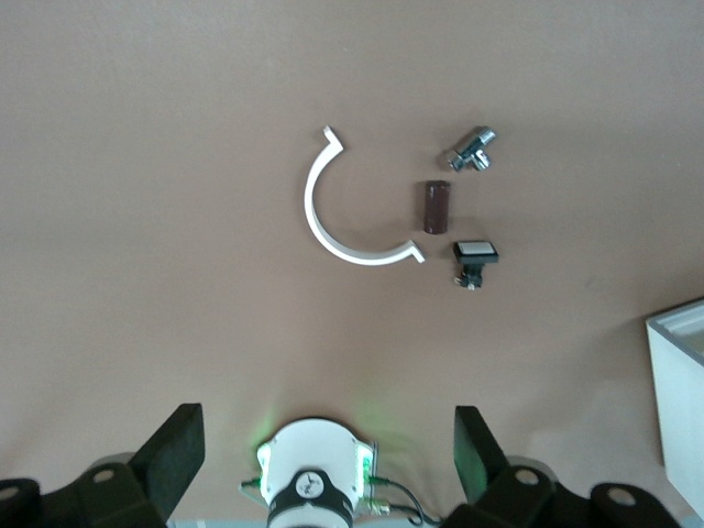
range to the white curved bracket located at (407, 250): 53.8 centimetres
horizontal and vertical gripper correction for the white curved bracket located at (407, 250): Right: 7.5 centimetres / up: 5.2 centimetres
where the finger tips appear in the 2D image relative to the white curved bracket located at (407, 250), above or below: Below
